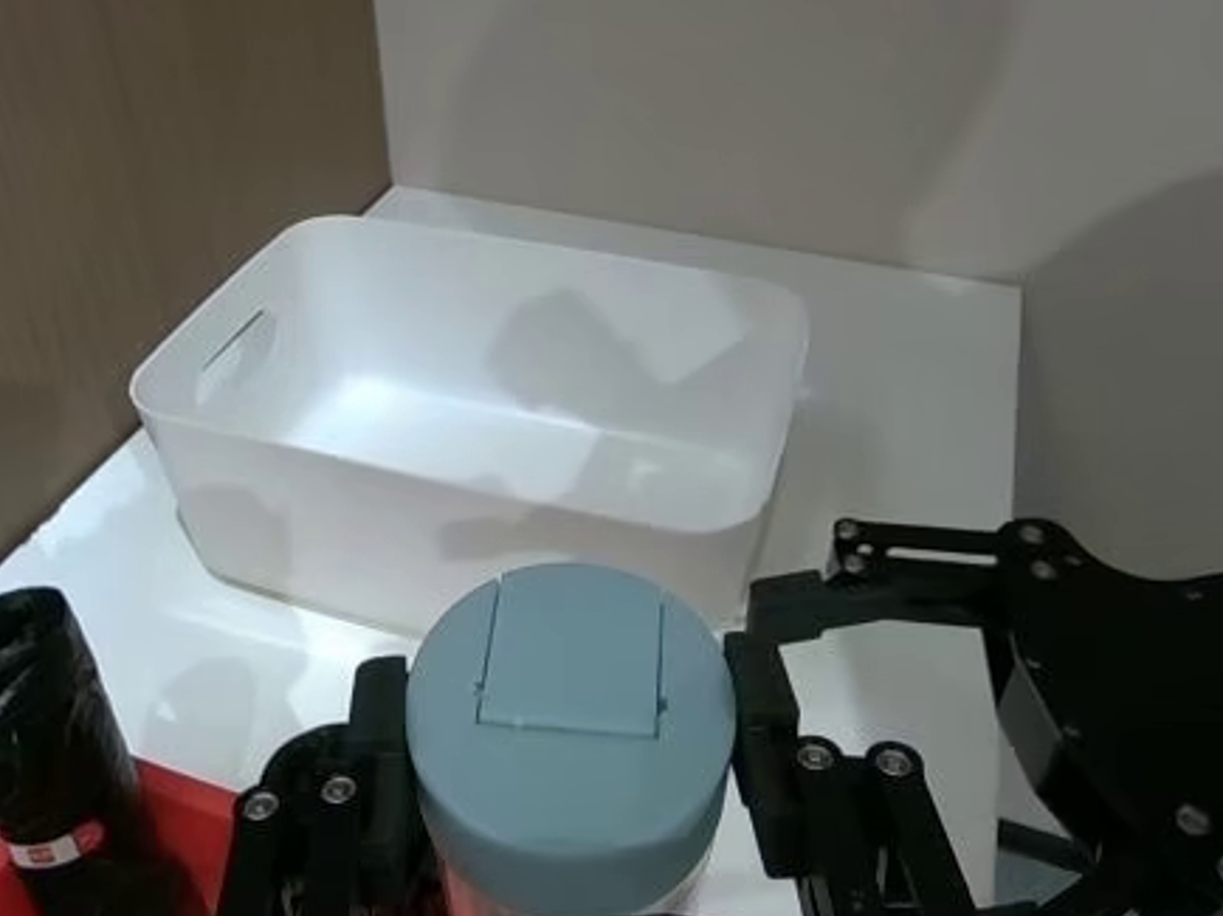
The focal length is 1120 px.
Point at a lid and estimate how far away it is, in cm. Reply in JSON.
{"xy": [570, 720], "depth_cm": 16.7}
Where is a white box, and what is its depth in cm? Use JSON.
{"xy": [401, 412], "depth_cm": 67.7}
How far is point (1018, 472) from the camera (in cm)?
85.2
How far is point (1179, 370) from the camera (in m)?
0.761
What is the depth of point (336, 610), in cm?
54.6
